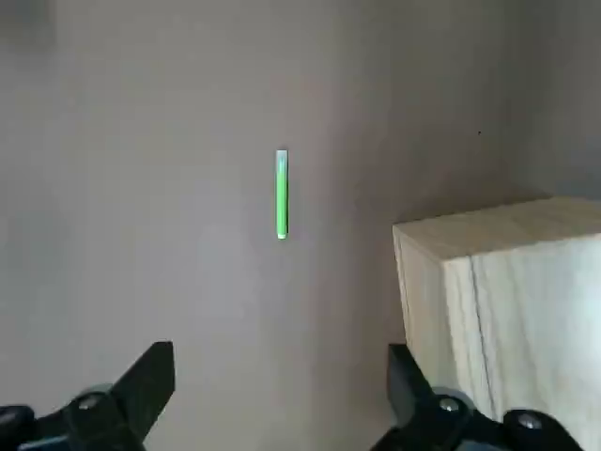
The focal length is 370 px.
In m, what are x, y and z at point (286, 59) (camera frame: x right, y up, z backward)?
(-0.022, 0.248, -0.526)

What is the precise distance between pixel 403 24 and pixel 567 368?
483 millimetres

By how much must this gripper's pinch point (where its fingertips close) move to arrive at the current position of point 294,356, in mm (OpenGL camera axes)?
(-5, -158, -449)

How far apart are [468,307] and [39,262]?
62.3 cm

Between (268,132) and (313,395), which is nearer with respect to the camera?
(268,132)

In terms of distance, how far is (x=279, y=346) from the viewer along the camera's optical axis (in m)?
0.602

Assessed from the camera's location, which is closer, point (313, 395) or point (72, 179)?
point (72, 179)

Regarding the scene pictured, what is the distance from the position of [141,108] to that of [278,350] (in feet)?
1.425

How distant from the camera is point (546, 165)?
21.79 inches

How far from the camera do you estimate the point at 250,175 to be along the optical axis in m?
0.554

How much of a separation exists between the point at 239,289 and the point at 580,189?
556 millimetres

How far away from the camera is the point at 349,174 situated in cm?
55.5

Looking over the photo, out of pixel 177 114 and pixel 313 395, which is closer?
pixel 177 114

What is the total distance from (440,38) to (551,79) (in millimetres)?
177

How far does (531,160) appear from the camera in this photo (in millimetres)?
552

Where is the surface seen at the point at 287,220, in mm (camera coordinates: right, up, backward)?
(-22, 16, -566)

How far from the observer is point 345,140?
1.792 ft

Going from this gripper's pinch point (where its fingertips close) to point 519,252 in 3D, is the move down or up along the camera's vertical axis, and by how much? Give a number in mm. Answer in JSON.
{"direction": "up", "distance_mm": 29}

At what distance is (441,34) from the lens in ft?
1.709

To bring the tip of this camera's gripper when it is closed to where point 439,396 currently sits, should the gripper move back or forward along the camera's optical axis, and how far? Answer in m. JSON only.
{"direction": "back", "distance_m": 0.052}

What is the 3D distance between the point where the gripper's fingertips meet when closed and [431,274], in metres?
0.294

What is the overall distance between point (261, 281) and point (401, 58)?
39.5 centimetres

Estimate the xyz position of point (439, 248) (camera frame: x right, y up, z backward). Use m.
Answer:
(0.155, -0.020, -0.411)

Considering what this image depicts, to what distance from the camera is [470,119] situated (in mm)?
542

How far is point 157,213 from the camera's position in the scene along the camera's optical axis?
1.849 ft
